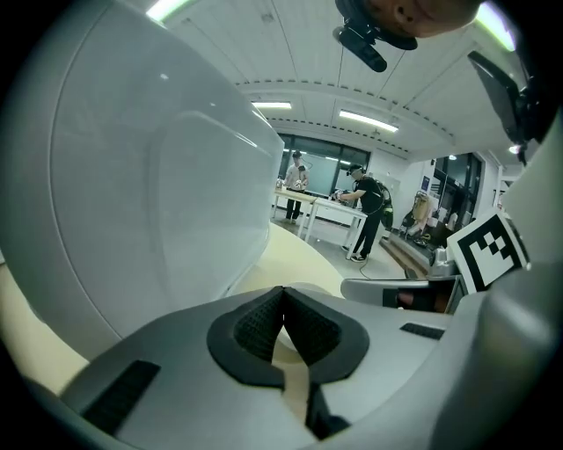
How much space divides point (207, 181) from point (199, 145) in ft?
0.095

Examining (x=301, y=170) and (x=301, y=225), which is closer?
(x=301, y=225)

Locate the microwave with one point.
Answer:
(149,175)

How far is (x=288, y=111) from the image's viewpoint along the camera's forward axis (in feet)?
9.851

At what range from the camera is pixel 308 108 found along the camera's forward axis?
267.5 cm

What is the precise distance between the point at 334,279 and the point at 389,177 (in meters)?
4.247

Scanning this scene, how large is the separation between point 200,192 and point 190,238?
38 millimetres

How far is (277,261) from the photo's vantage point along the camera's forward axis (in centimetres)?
32.1

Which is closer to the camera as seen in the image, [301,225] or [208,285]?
[208,285]

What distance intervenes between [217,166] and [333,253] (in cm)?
234.0

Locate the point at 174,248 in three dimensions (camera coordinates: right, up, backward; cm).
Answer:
(-7.9, -1.8, -8.1)

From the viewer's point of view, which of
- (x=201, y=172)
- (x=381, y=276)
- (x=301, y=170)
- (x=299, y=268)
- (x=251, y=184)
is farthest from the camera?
(x=301, y=170)

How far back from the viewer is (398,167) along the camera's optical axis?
127.49 inches

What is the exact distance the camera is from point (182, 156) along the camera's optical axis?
68 millimetres

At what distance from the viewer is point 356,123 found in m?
2.702

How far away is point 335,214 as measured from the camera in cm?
426.0

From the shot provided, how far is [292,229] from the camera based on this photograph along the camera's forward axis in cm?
284.0

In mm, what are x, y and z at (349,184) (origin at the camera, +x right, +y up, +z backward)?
(2256, 1319, -4057)
